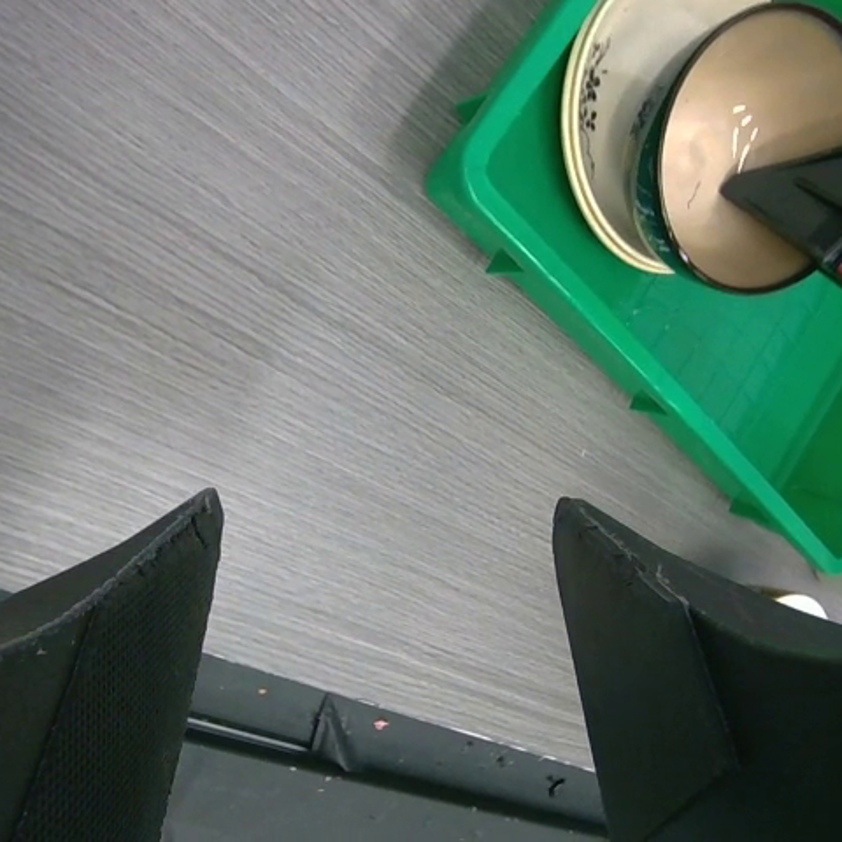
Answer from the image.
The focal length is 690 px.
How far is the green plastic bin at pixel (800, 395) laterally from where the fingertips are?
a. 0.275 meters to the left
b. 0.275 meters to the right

b

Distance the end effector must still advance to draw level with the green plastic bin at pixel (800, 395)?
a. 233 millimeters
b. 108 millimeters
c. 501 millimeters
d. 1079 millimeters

a

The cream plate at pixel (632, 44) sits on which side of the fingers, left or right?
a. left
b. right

b

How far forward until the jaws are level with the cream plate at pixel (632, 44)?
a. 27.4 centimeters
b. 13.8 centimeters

a

